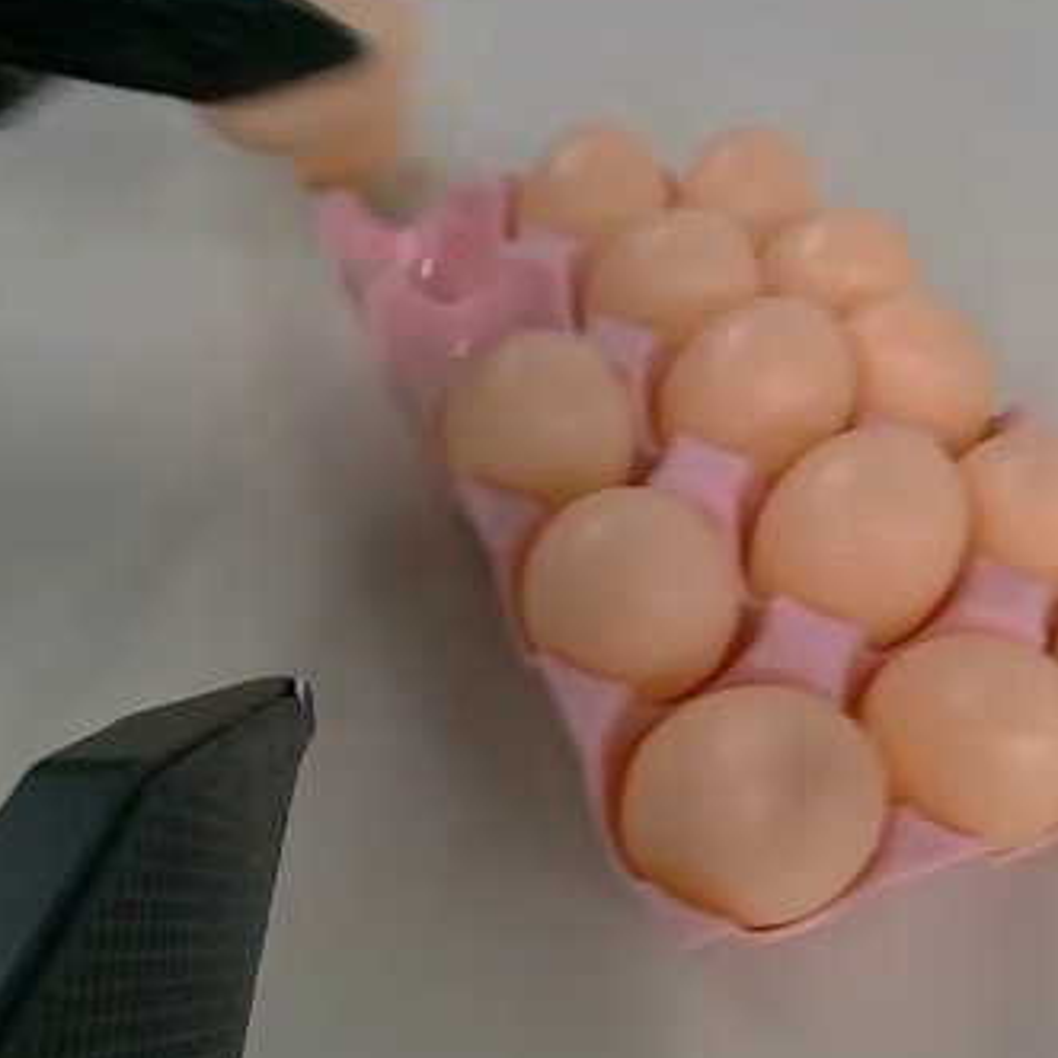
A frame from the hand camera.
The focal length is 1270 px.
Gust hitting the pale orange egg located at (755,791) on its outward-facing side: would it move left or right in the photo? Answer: Left
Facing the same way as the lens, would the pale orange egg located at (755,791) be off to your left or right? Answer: Right
